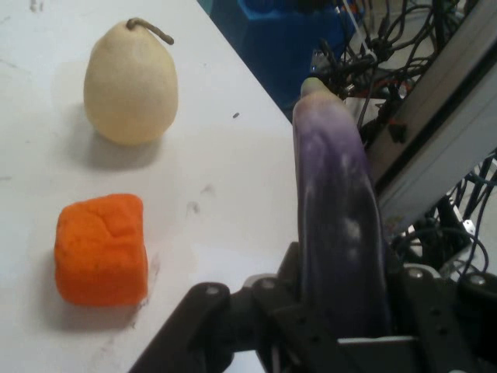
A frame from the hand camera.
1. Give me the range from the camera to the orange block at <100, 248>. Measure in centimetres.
I'd estimate 25.3 cm.
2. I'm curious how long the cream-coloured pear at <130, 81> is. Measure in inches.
Roughly 3.4 in at its longest.
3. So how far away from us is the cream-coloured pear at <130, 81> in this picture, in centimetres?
Depth: 30.5 cm.
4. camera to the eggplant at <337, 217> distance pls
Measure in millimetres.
Around 160 mm.
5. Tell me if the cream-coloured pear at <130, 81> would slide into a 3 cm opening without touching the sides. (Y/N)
N
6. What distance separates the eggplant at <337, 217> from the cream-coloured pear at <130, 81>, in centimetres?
19.6 cm or so.
